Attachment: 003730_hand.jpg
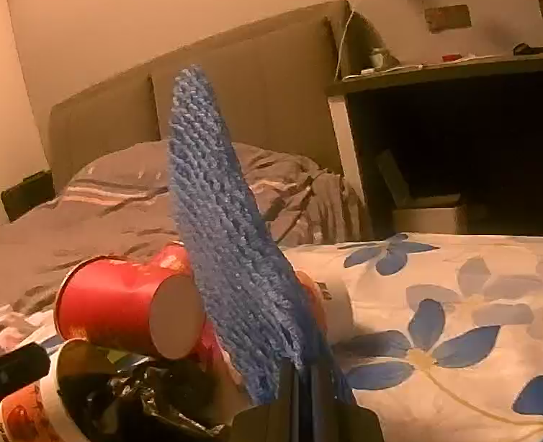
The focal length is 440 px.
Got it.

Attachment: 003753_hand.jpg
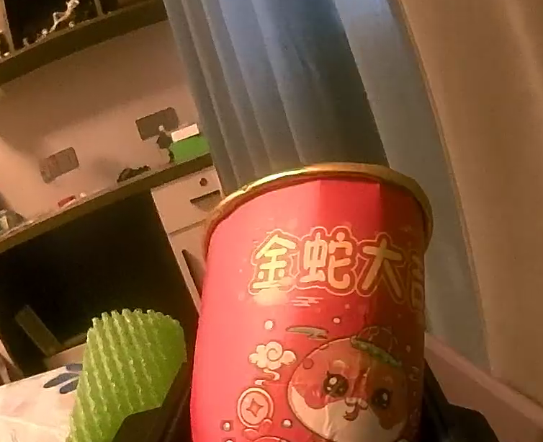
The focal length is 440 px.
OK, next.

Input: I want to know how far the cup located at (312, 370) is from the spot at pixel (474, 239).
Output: Roughly 0.32 m.
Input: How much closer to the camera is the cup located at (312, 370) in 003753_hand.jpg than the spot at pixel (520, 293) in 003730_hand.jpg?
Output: 0.20 m.
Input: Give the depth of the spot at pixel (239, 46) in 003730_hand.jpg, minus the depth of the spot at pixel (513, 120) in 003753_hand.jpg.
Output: 1.47 m.
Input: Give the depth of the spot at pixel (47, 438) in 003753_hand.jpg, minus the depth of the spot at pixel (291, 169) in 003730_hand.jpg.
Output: -1.14 m.
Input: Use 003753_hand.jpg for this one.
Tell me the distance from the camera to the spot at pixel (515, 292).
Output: Roughly 0.32 m.
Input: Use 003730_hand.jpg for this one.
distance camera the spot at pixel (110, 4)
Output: Roughly 2.12 m.
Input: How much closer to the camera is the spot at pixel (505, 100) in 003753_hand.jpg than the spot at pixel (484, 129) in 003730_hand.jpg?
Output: 1.08 m.
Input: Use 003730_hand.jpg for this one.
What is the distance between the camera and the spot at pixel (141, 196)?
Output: Roughly 1.64 m.
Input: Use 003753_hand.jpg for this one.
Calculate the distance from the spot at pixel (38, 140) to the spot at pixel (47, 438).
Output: Roughly 1.69 m.
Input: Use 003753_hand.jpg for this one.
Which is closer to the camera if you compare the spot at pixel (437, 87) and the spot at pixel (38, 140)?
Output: The spot at pixel (437, 87).
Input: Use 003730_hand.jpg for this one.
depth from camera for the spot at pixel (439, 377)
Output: Roughly 0.23 m.
